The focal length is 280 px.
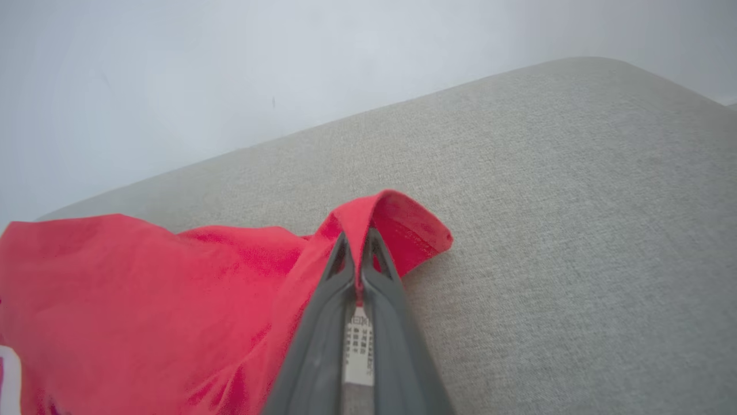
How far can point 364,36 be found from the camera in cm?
46.2

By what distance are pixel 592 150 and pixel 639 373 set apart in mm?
166

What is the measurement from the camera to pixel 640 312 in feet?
0.45

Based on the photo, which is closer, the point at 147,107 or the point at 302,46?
the point at 302,46

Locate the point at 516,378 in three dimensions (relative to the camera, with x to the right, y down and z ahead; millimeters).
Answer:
(72, 73, 135)

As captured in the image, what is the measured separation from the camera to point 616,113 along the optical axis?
24.2 cm

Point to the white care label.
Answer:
(357, 346)

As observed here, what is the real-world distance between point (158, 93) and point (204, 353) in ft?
1.78

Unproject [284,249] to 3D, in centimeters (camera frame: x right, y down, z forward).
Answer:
(-6.2, 1.5, 20.4)

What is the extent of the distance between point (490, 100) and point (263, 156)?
277mm

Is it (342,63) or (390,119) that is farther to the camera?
(342,63)

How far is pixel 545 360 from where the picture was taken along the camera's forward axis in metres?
0.14

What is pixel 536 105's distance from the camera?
0.28 meters

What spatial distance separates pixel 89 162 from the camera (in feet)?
1.93

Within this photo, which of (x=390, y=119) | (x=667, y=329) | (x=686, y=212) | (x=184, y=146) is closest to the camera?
(x=667, y=329)

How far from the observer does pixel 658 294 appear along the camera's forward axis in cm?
14.0

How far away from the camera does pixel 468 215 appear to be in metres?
0.20

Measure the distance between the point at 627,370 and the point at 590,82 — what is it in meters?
0.30
